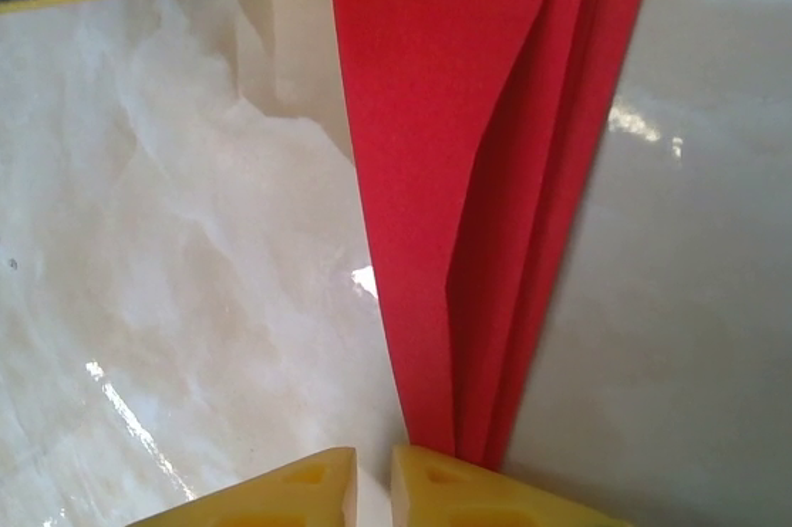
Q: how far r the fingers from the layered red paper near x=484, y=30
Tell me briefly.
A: roughly 7.0 cm
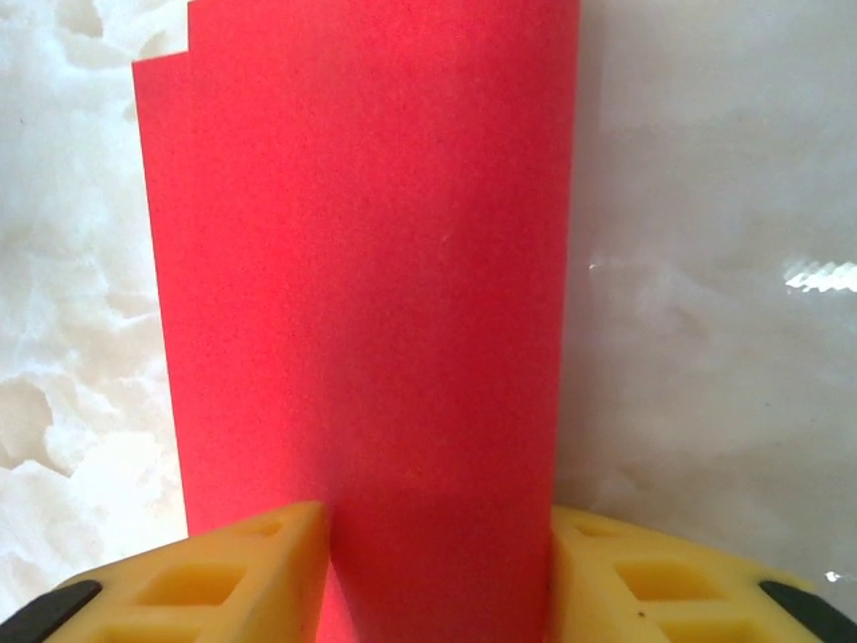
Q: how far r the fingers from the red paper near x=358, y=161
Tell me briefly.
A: roughly 6.4 cm
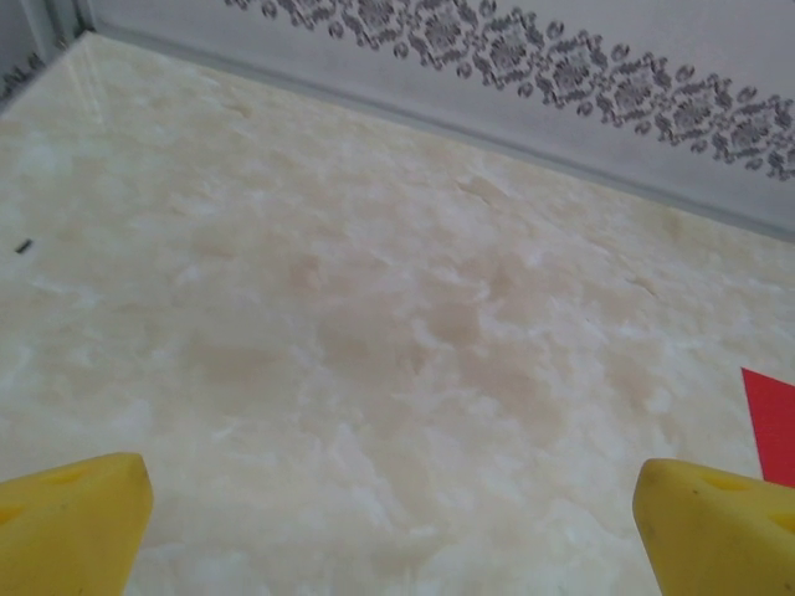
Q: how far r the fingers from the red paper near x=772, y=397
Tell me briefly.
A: roughly 39.9 cm
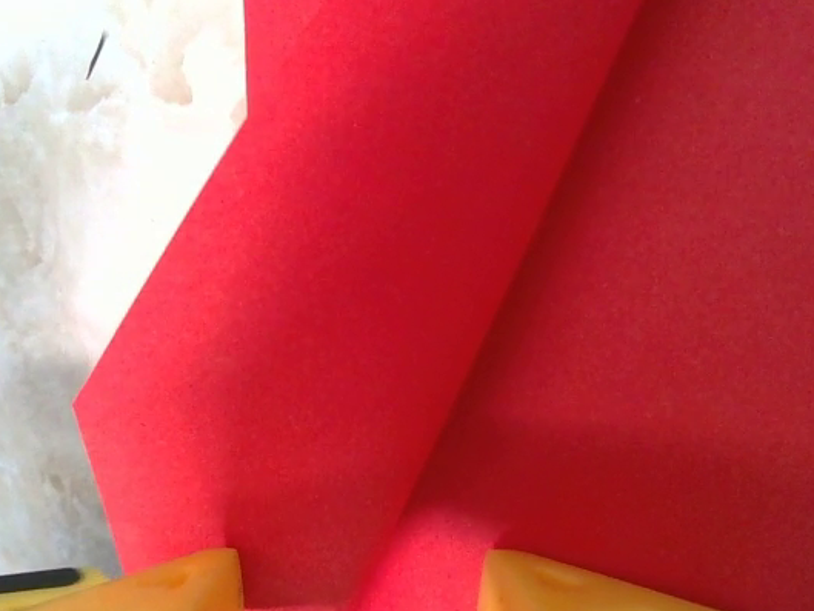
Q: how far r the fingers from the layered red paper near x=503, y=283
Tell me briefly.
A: roughly 5.0 cm
